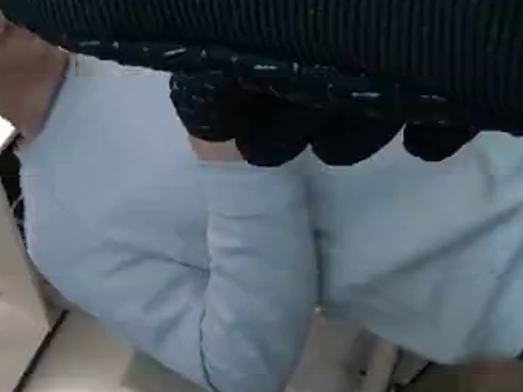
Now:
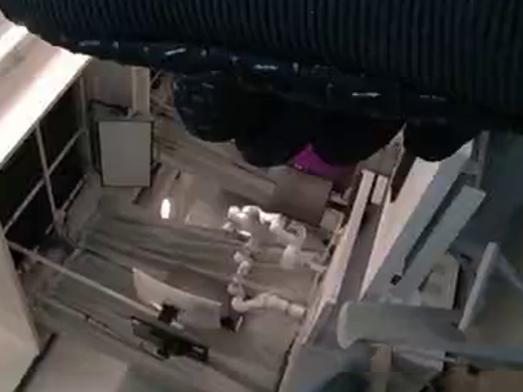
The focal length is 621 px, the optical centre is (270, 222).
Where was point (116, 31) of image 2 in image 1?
on the gripper
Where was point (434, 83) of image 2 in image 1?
on the gripper
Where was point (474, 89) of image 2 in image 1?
on the gripper
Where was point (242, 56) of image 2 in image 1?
on the gripper
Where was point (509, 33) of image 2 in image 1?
on the gripper
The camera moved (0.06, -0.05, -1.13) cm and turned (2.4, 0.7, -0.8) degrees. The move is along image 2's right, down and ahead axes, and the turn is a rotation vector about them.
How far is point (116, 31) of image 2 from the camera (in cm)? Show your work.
In image 1: it moves with the camera, so can't triangulate
Depth by eye: about 8.8 cm
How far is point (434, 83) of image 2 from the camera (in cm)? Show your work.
In image 1: it moves with the camera, so can't triangulate
Depth by eye: about 7.6 cm
